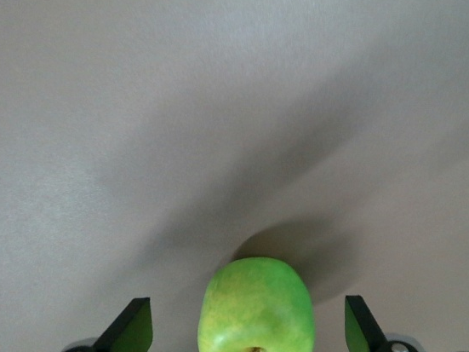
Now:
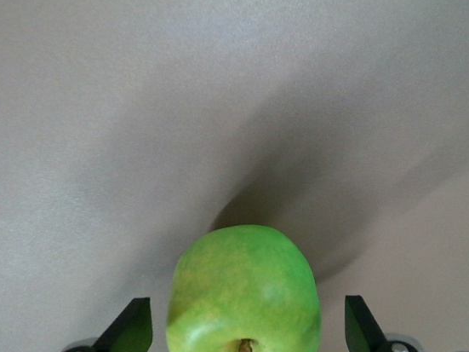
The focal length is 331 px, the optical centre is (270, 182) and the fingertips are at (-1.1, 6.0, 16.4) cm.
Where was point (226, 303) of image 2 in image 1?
[247, 321]
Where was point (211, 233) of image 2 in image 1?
[237, 262]
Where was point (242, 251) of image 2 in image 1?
[261, 282]
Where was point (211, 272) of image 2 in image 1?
[238, 296]
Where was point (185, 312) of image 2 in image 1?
[216, 323]
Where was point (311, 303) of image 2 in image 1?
[308, 326]
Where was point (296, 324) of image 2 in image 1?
[296, 340]
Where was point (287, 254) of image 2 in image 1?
[294, 286]
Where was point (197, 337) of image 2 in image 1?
[224, 343]
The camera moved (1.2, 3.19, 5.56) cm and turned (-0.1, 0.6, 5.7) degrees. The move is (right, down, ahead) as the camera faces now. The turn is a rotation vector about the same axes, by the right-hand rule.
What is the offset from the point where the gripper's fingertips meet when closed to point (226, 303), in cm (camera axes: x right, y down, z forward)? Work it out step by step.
In image 1: (247, 321)
Lens distortion: small
Without the rotation = (247, 321) rotated by (0.1, -0.6, -5.7) degrees = (257, 322)
Shift in x = 257 - 226 = 31 px
Pixels from centre = 257 - 270 = -13 px
Depth = (focal length * move right - pixels from centre * move ahead) / shift = (331 * 1.2 - (-13) * 5.56) / 31 = (397.2 - (-72.28)) / 31 = 469.48 / 31 = 15.1 cm
Right of the camera = (x - centre x) * depth / focal length = (226 - 270) * 15.1 / 331 = -2.0 cm
Down from the camera = (y - centre y) * depth / focal length = (303 - 182) * 15.1 / 331 = 5.5 cm
From the fingertips = (right, down, depth) - fingertips = (-2.0, 5.5, 15.1) - (-1.1, 6.0, 16.4) = (-0.9, -0.5, -1.3) cm
Would the fingertips close on that exact spot? yes
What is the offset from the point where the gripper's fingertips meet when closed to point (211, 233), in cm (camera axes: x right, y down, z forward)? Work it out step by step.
In image 1: (237, 262)
Lens distortion: small
Without the rotation = (237, 262) rotated by (0.1, -0.6, -5.7) degrees = (242, 265)
Shift in y = 265 - 233 = 32 px
Pixels from centre = 265 - 182 = 83 px
Depth = (focal length * move down - pixels from centre * move ahead) / shift = (331 * 3.19 - 83 * 5.56) / 32 = (1055.89 - 461.48) / 32 = 594.41 / 32 = 18.6 cm
Right of the camera = (x - centre x) * depth / focal length = (211 - 270) * 18.6 / 331 = -3.3 cm
Down from the camera = (y - centre y) * depth / focal length = (233 - 182) * 18.6 / 331 = 2.9 cm
From the fingertips = (right, down, depth) - fingertips = (-3.3, 2.9, 18.6) - (-1.1, 6.0, 16.4) = (-2.2, -3.1, 2.2) cm
Would the fingertips close on that exact spot? no
